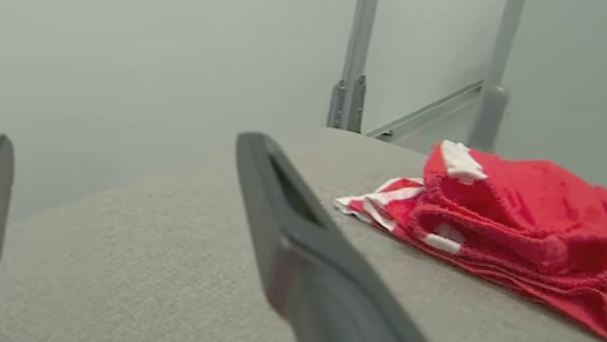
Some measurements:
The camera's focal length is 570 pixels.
the spot at (557, 222) camera range ... 42.4 centimeters
Euclidean distance the spot at (599, 314) to the spot at (307, 285) ... 34.0 centimeters
more distant of the spot at (585, 61) / the spot at (307, 285) ... The spot at (585, 61)
viewer distance to the spot at (331, 87) ... 124.1 centimeters
closest between the spot at (599, 314) and the spot at (431, 21) ... The spot at (599, 314)
range to the spot at (404, 51) ... 139.9 centimeters
